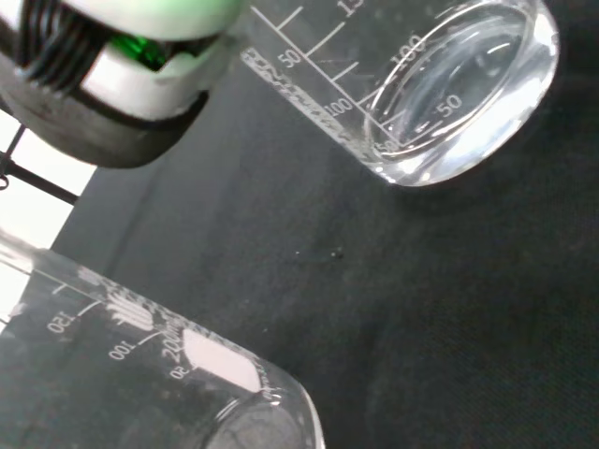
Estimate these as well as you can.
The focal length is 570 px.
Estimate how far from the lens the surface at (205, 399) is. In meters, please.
0.114
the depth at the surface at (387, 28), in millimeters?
127
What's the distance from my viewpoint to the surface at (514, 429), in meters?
0.103
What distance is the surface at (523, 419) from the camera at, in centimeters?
10.3
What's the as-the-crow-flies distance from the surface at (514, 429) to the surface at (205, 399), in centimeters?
5.8
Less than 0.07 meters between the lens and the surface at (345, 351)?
no
